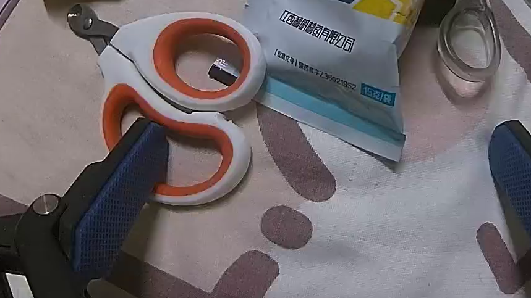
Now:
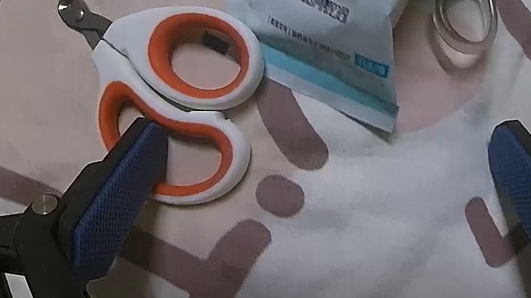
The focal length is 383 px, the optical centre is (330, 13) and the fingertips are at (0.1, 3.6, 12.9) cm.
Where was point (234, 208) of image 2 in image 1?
[237, 236]
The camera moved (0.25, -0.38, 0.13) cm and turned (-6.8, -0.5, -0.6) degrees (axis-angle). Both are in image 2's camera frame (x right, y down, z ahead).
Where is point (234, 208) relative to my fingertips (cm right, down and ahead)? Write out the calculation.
In image 1: (237, 236)
Lens distortion: too large to triangulate
Depth by eye ~ 9.1 cm
Right of the camera ~ -2.6 cm
Down from the camera ~ 5.2 cm
From the fingertips = (right, down, depth) - fingertips = (-2.6, 5.2, 9.1) - (0.1, 3.6, 12.9) = (-2.7, 1.6, -3.8) cm
Between the fingers? maybe
